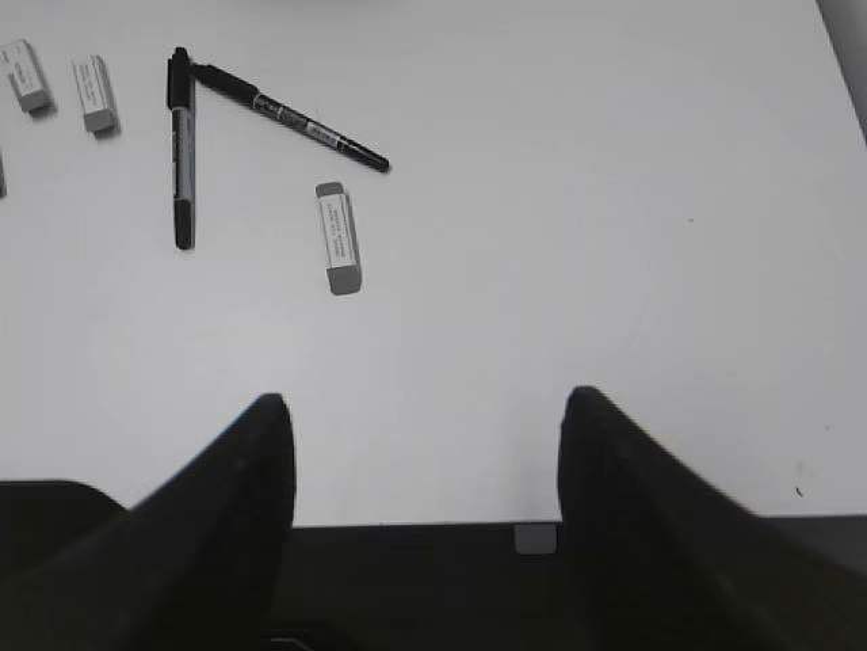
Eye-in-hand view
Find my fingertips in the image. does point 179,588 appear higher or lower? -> Lower.
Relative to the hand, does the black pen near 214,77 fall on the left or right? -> Left.
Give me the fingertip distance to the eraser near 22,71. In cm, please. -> 41.1 cm.
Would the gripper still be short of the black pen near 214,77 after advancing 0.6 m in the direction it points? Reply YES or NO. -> NO.
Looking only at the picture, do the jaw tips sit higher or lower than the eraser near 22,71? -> Lower.
